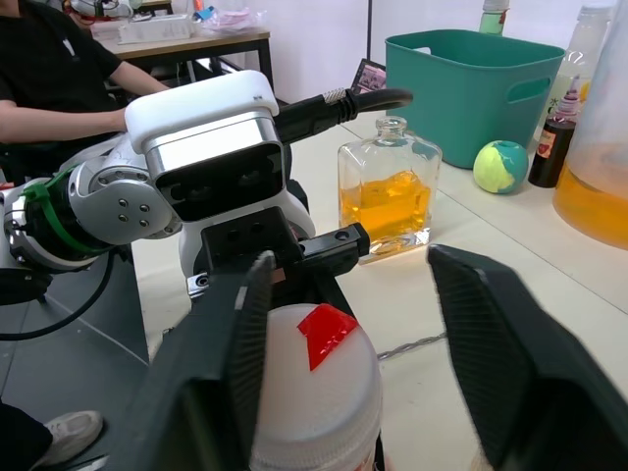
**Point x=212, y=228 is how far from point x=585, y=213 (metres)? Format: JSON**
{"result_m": 0.432}

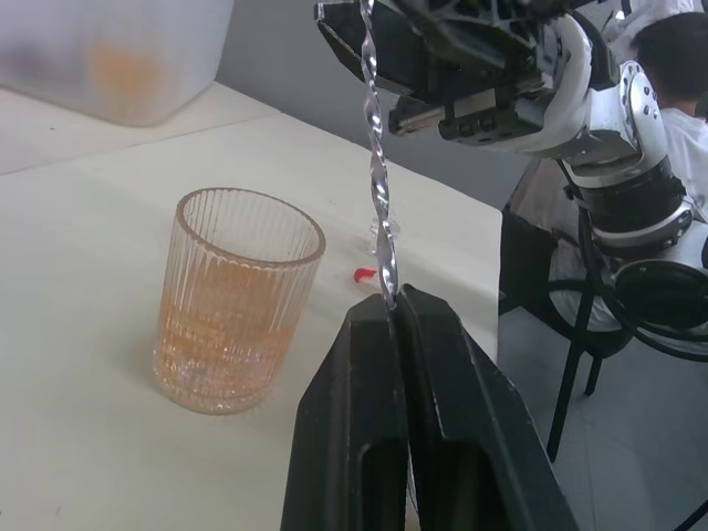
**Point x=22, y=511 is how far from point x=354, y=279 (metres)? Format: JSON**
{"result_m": 0.257}

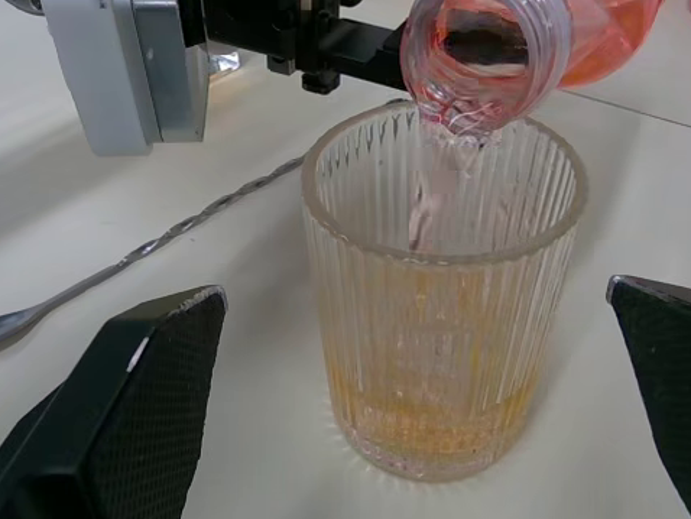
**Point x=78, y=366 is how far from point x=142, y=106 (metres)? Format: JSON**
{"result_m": 0.073}

